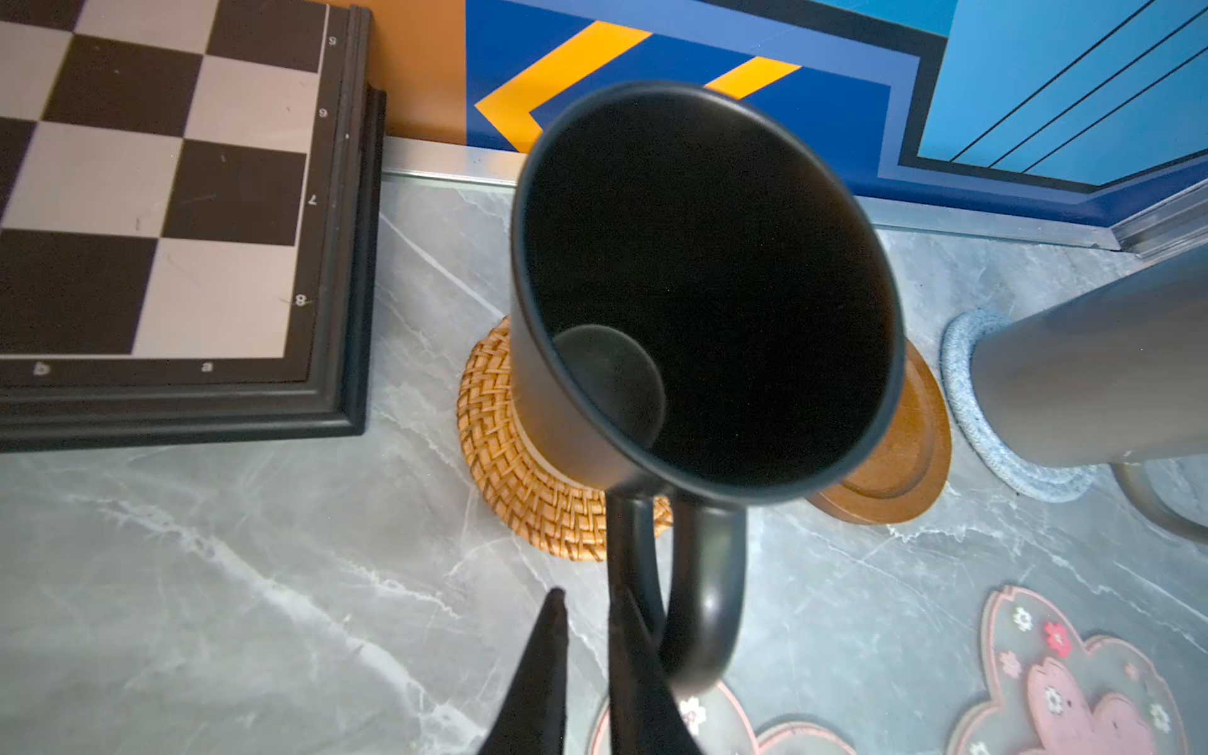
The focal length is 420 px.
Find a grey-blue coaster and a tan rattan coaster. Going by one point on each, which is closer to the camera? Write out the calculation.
Grey-blue coaster: pixel (1046, 483), depth: about 23.3 cm
Tan rattan coaster: pixel (551, 509), depth: about 16.2 cm
Compare the depths: 16.2 < 23.3
Closer to the camera: tan rattan coaster
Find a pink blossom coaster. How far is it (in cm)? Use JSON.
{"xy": [1079, 698], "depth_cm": 20.0}
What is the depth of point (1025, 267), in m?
0.302
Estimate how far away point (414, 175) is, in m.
0.215
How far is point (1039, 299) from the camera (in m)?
0.294
